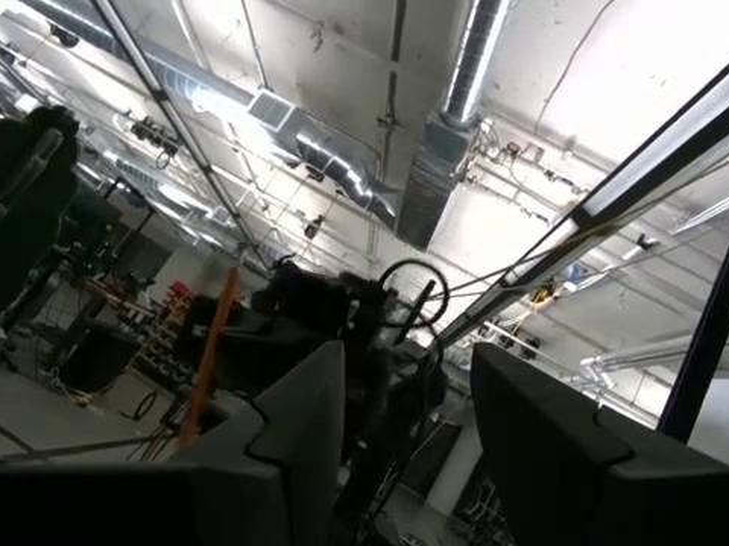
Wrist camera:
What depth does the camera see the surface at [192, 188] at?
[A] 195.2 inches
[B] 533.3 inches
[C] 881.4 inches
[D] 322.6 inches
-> A
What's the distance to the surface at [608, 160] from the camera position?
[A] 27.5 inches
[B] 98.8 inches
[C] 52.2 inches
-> B
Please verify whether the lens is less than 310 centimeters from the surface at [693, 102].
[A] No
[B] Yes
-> B
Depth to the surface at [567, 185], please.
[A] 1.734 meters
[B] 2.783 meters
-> B
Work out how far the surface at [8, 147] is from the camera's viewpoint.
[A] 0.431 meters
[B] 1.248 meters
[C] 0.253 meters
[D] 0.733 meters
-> C
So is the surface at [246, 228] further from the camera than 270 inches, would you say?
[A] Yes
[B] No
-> B
